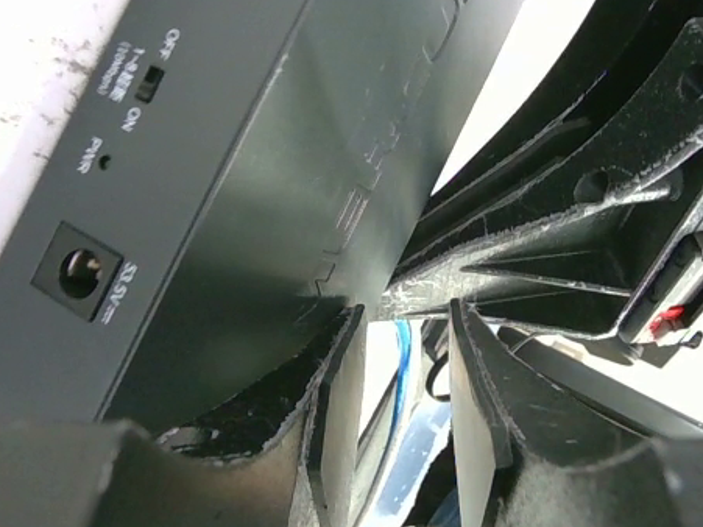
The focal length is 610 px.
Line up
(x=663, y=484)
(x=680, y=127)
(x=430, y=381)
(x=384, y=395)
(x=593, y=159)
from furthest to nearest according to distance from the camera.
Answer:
(x=430, y=381)
(x=384, y=395)
(x=593, y=159)
(x=680, y=127)
(x=663, y=484)

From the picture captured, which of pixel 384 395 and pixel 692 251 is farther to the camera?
pixel 384 395

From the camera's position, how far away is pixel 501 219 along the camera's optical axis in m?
0.160

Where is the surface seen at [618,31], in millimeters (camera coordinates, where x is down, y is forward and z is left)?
(-56, 141, -65)

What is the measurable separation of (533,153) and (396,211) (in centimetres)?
4.2

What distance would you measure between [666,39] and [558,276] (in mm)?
68

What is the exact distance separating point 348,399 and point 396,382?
0.276m

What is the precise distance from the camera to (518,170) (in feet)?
0.539

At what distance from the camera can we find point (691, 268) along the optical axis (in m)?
0.151

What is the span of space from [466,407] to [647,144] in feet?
0.245

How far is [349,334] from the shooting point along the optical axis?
0.120m

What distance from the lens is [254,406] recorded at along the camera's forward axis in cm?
8.5

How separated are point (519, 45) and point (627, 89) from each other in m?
0.150

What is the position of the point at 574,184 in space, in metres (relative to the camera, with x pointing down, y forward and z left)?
(-0.019, 0.146, -0.055)

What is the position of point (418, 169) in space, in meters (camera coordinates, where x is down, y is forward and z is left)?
(-0.024, 0.152, -0.017)

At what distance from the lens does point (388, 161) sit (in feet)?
0.445

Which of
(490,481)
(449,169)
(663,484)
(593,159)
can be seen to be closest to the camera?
(663,484)

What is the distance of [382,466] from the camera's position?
0.422 metres

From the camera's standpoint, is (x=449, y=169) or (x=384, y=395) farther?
(x=384, y=395)

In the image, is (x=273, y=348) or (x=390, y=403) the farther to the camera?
(x=390, y=403)

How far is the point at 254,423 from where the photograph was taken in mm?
77

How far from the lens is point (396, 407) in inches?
15.95

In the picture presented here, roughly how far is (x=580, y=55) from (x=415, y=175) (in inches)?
2.12
